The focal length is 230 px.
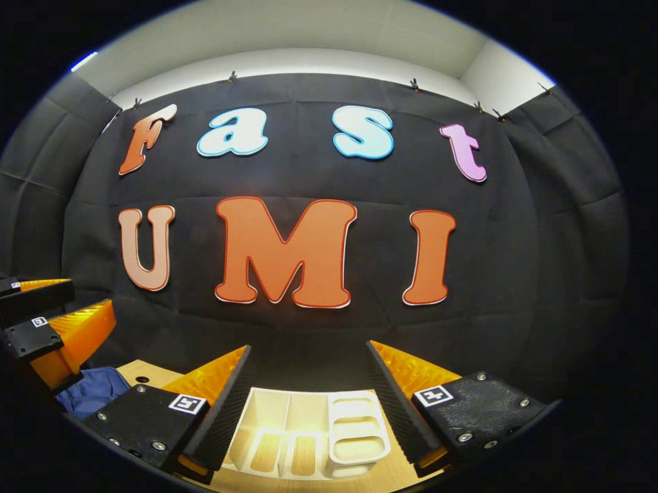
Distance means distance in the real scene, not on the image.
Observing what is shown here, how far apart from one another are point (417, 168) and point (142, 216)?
0.91 m

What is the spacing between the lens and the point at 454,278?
0.61 m

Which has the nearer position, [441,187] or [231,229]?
[231,229]

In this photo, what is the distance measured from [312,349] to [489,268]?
665 millimetres

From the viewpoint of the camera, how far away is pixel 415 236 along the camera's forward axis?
59.3 centimetres

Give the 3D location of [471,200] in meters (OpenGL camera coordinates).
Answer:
(0.506, 0.182, -0.637)

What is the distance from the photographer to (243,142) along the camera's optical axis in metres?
0.59

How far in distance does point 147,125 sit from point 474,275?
4.650 ft

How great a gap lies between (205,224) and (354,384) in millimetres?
726

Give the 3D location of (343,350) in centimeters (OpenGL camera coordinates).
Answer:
(4.9, -33.9, -57.4)

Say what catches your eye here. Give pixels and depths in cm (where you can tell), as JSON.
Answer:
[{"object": "schoolbag", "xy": [94, 391]}, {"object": "black cloth wall", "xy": [299, 329], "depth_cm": 56.0}]

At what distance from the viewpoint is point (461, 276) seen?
0.61 m

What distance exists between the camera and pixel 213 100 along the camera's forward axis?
0.59 metres

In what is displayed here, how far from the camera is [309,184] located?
579mm

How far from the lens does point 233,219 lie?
538mm

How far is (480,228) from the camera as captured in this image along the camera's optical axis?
631 mm
